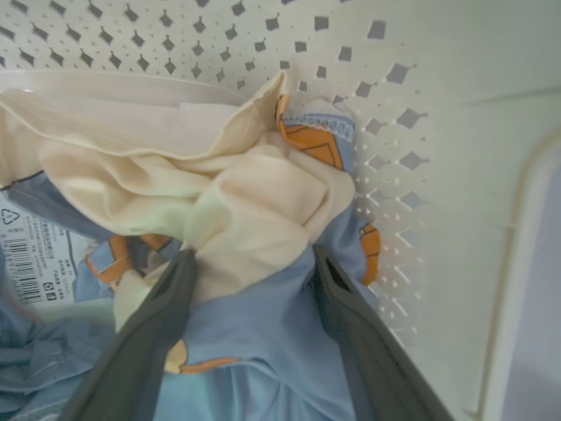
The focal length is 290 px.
- From the camera's point of view, which is nearer: the point at (51,247) or the point at (5,395)?
- The point at (5,395).
- Find the distance between the point at (75,289) and the barcode sticker at (35,258).
- 25 mm.
- Work out how far the point at (99,315) is from the camera's viewpoint.
- 148 mm.
- Which of the point at (16,174) and the point at (419,314) is at the front, depth-wise?
- The point at (16,174).
- depth of the barcode sticker at (35,258)
- 134 mm.
- how far between the point at (419,314) and the point at (5,395)
- 239 mm.
- Can you estimate how far the point at (49,293) is from the point at (16,174)?
- 62 mm.
